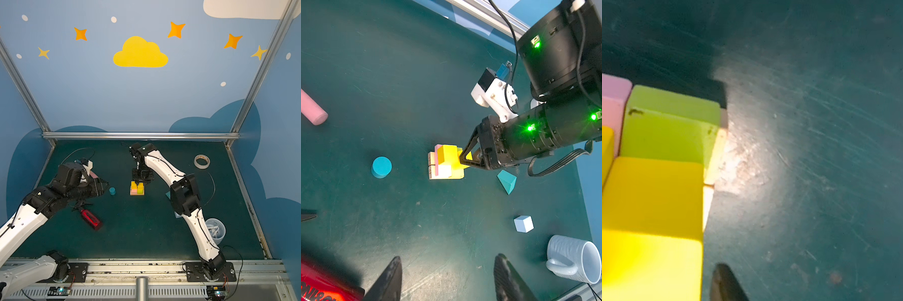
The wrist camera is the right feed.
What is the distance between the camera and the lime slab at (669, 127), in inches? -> 4.2in or so.
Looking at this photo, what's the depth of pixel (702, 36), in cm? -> The depth is 12.2cm.
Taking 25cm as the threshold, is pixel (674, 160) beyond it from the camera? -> No
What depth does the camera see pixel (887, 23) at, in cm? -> The depth is 12.7cm.
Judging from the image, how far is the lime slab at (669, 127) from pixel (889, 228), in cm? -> Somewhere around 10.9cm.
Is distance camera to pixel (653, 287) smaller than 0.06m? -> No
